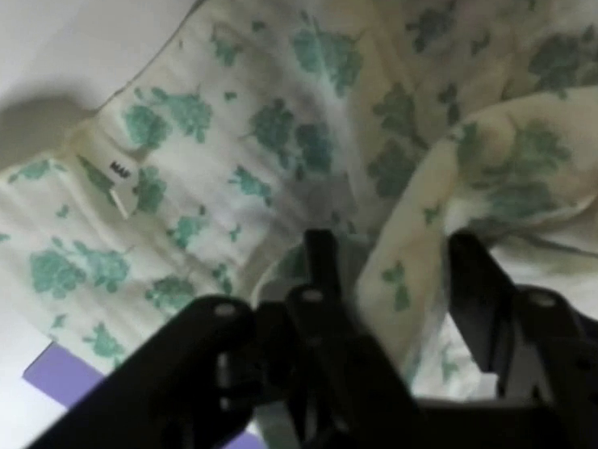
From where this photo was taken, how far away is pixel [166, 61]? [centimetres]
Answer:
16.0 centimetres
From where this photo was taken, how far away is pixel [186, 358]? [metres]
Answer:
0.104 metres
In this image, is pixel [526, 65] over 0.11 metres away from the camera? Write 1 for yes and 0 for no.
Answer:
1
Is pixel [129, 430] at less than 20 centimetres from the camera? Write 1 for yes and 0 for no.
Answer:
1
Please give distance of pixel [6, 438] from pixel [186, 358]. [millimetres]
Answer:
189 millimetres
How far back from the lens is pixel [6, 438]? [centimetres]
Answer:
24.8 centimetres
